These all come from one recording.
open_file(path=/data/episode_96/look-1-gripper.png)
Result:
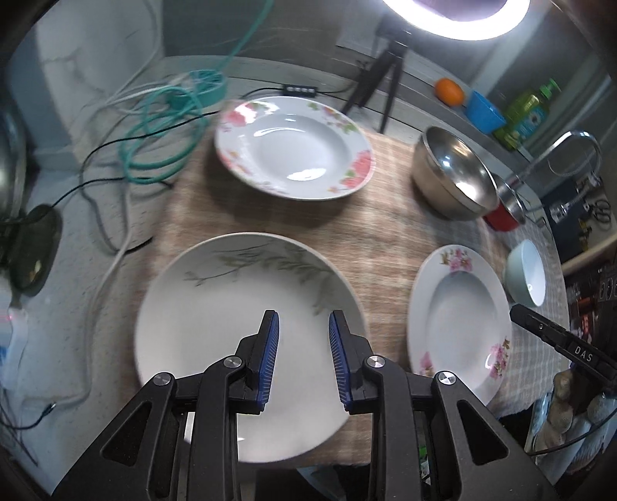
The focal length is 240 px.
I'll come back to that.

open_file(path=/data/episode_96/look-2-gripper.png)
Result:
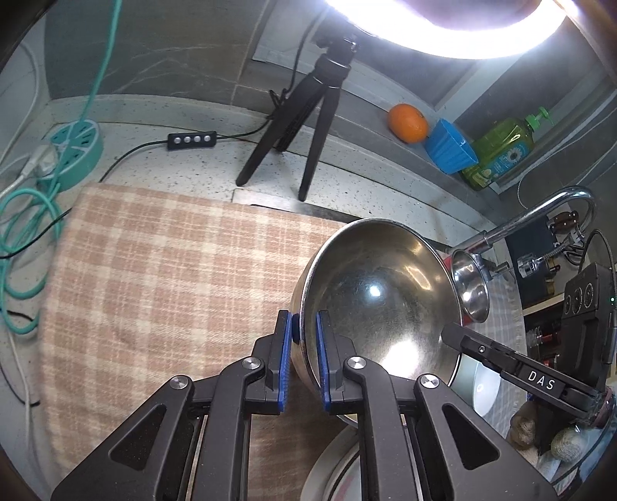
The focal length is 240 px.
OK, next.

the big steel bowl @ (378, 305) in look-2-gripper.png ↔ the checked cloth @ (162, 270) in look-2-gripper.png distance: 180 mm
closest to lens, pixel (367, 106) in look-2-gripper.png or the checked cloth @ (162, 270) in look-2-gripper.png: the checked cloth @ (162, 270) in look-2-gripper.png
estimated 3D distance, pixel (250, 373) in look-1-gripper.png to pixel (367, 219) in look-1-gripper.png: 214 mm
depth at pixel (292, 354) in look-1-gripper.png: 188 mm
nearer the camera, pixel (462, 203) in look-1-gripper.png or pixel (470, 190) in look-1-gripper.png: pixel (462, 203) in look-1-gripper.png
